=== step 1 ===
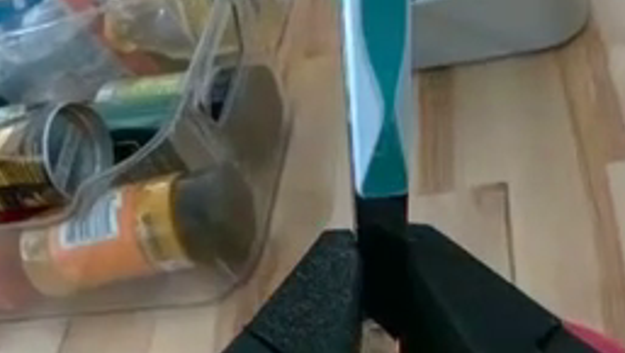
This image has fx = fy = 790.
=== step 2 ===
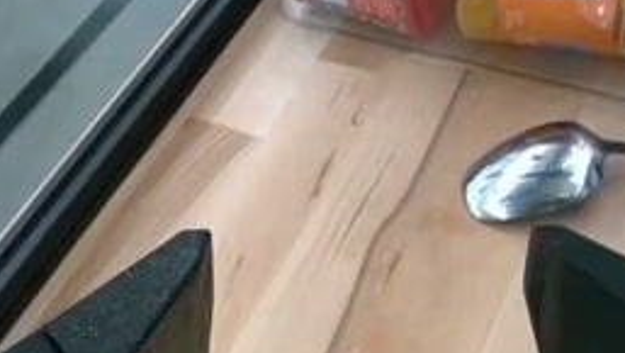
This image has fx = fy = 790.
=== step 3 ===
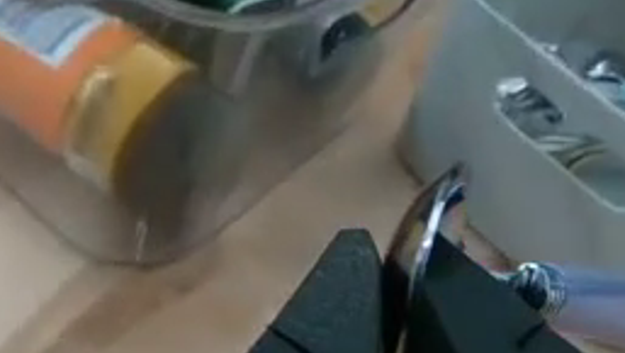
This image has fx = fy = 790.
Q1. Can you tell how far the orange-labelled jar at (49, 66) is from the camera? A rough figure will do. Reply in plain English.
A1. About 225 mm from the camera.

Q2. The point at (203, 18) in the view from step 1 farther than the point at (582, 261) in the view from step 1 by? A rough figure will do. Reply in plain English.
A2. About 166 mm.

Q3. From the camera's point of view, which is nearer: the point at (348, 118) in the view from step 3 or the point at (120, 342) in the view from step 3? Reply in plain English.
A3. The point at (120, 342) in the view from step 3, it seems.

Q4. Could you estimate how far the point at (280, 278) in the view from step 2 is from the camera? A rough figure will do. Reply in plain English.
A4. About 324 mm.

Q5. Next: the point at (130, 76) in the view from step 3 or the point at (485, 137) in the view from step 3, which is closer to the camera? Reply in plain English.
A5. Should be the point at (130, 76) in the view from step 3.

